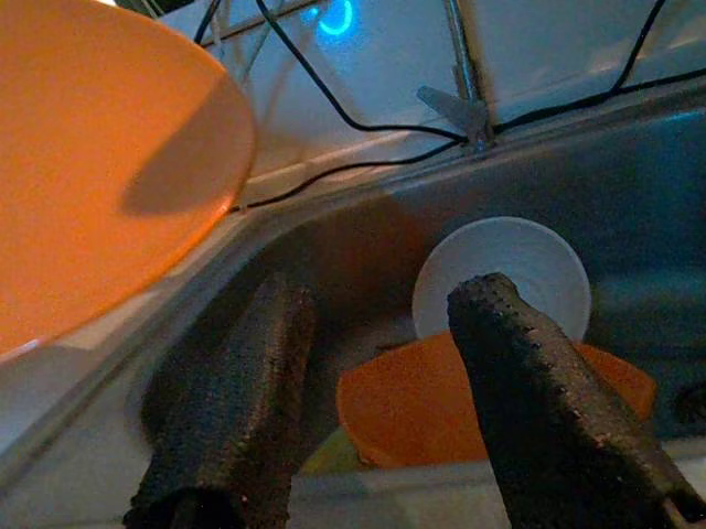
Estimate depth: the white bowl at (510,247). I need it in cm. 43.0 cm
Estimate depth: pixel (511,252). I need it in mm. 430 mm
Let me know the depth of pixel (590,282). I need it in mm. 457 mm
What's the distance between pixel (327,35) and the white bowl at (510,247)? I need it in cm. 30.7 cm
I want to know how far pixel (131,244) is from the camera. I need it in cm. 18.5 cm
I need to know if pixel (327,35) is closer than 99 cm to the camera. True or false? true
